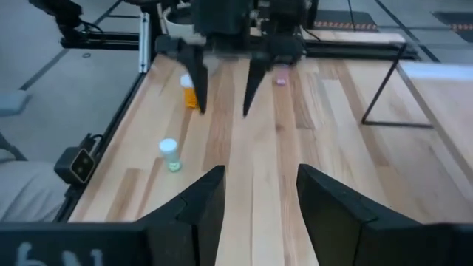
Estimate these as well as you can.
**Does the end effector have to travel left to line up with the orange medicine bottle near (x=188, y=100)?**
yes

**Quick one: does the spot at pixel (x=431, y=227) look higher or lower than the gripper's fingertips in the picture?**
lower

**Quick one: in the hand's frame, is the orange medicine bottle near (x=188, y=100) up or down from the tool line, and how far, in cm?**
5.6cm down

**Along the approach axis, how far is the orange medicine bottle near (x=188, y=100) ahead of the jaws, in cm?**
41.0cm

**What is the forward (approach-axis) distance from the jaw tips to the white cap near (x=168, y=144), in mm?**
251mm

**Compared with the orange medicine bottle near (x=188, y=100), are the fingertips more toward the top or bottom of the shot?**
bottom

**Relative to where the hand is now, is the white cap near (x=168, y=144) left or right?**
left

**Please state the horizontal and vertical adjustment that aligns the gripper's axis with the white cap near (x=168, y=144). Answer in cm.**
12.3cm left, 9.1cm down

